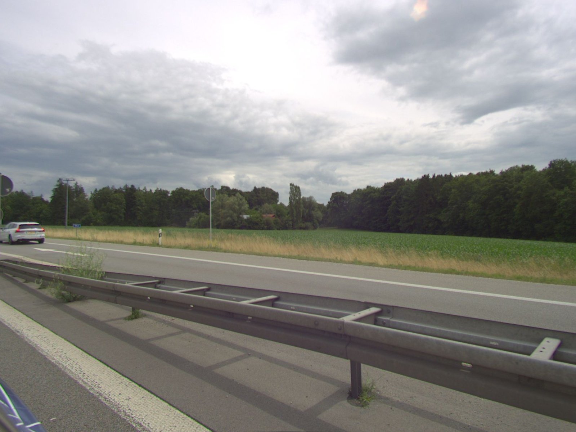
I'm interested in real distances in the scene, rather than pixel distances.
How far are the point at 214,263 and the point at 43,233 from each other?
15.1m

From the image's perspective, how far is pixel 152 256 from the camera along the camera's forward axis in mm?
15981

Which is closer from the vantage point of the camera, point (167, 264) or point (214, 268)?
point (214, 268)

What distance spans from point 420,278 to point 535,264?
56.5ft

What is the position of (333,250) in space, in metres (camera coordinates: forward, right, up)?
(30.43, 3.83, -2.83)

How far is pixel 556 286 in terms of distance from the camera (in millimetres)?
8323

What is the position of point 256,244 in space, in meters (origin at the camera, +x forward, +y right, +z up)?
(34.51, -3.04, -2.72)

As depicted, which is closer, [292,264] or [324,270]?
[324,270]

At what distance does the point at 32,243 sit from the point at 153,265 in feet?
45.3

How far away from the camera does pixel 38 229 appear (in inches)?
851

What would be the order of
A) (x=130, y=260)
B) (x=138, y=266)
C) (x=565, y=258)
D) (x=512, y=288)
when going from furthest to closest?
1. (x=565, y=258)
2. (x=130, y=260)
3. (x=138, y=266)
4. (x=512, y=288)

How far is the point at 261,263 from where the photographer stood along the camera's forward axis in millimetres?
13231

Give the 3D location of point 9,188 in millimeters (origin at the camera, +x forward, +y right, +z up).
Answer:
(12923, -9995, 944)

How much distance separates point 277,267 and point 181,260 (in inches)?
178

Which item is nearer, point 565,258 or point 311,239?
point 565,258

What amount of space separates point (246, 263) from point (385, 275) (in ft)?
16.6

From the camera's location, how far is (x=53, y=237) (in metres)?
22.2

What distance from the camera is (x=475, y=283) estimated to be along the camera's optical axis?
871 cm

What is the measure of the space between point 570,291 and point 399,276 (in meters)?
3.76

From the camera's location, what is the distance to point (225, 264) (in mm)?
12680

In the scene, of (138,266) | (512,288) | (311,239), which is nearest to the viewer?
(512,288)

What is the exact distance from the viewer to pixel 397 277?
975cm

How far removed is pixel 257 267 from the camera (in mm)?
11783
